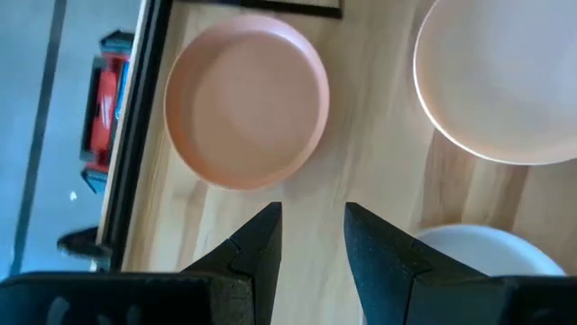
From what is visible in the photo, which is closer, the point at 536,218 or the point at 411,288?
the point at 411,288

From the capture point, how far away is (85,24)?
1425 mm

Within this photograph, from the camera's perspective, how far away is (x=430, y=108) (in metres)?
0.273

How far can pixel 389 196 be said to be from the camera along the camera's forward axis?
0.295m

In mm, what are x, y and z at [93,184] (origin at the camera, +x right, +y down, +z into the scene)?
(-639, 64, 938)

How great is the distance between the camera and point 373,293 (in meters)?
0.079

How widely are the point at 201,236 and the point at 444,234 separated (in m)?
0.260

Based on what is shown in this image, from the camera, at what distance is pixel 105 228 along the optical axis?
0.354 m

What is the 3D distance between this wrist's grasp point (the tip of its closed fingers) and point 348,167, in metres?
0.202

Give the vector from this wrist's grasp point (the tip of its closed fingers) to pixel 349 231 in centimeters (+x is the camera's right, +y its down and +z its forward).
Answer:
(1.0, 0.3, -1.2)

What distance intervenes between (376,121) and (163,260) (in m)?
0.297

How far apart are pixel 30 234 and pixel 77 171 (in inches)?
18.51

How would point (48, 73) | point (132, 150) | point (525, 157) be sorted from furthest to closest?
point (48, 73)
point (132, 150)
point (525, 157)

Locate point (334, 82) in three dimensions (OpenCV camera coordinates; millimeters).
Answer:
(46, -87, 307)

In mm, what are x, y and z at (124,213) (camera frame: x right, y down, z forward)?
(-204, 60, 357)

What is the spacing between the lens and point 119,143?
1.136ft

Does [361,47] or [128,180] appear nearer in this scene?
[361,47]

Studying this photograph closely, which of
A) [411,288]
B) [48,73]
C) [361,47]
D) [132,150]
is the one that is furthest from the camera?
[48,73]

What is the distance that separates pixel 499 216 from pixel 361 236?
0.257m

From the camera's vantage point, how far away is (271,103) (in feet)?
1.055

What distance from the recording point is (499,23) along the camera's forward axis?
10.61 inches

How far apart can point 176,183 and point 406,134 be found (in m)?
0.265

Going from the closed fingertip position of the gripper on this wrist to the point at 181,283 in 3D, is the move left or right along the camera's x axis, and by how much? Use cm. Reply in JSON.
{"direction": "left", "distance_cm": 2.3}

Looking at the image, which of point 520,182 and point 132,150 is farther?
point 132,150

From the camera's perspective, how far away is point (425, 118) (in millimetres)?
287

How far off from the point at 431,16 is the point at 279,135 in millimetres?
187

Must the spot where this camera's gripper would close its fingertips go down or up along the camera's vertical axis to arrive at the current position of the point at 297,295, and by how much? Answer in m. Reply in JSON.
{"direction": "down", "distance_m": 0.124}
